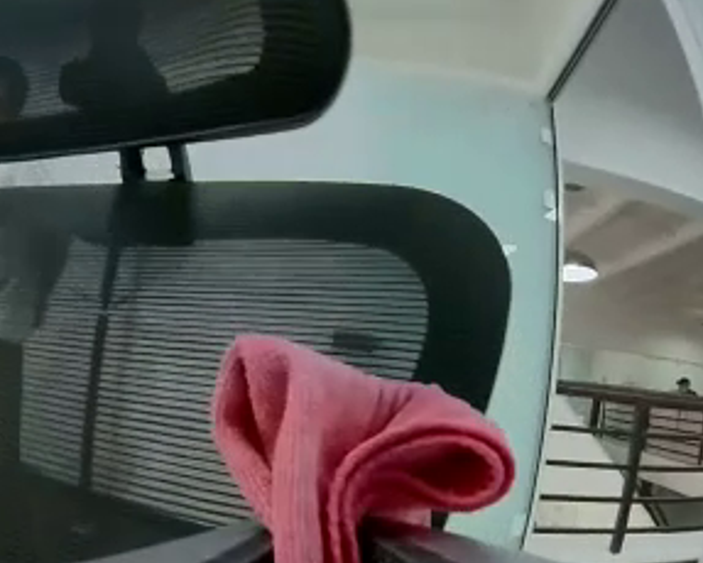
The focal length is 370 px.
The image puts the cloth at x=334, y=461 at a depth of 9.0cm.
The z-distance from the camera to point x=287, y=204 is 22.8cm.
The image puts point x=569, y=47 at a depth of 137.5cm.
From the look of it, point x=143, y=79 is 19.6cm from the camera.
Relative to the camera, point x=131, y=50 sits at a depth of 19.6cm.
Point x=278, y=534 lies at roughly 7.6cm from the camera.
